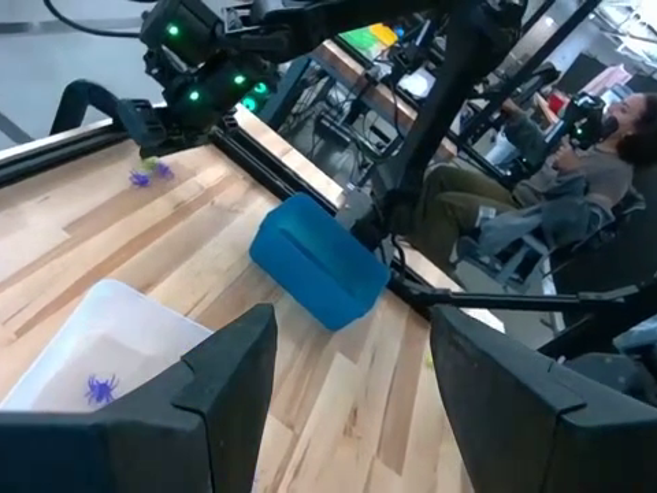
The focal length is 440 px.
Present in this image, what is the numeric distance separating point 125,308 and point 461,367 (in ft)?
1.223

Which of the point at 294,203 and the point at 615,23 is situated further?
the point at 615,23

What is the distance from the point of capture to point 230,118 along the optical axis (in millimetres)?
770

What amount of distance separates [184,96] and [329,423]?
415mm

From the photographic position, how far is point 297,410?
48.8cm

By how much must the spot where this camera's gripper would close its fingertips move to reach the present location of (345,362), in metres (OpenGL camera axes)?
(0.015, -0.132, -0.473)

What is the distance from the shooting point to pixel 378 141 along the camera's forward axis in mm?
3123

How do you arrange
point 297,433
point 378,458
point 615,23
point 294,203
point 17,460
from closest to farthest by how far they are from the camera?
point 17,460
point 297,433
point 378,458
point 294,203
point 615,23

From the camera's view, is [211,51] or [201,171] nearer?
[211,51]

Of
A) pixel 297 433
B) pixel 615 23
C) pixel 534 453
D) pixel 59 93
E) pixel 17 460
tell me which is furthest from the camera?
pixel 615 23

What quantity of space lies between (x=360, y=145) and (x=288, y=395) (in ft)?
8.099

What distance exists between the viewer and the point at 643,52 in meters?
4.176

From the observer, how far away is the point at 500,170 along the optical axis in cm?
177.2

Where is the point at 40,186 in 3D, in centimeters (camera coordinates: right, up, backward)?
(-31.7, 6.5, -47.7)

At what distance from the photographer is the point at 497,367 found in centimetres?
7.4

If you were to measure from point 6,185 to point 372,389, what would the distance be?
19.10 inches

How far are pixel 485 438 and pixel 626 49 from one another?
5375mm

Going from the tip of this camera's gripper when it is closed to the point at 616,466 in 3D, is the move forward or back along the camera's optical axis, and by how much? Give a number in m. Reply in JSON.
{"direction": "back", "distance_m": 0.059}

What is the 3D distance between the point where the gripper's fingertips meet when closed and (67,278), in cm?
41.4

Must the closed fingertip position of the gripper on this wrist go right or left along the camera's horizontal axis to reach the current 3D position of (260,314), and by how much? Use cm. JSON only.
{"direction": "left", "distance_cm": 2.2}

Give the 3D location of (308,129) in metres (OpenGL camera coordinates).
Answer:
(-0.125, 0.728, -2.767)

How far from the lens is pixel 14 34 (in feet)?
6.521

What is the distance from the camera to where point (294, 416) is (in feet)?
1.576

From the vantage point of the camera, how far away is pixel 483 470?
80mm

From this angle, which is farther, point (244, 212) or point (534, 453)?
point (244, 212)

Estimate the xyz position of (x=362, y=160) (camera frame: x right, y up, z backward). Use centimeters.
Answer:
(21.3, 54.8, -286.0)

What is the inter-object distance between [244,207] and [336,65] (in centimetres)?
114.5
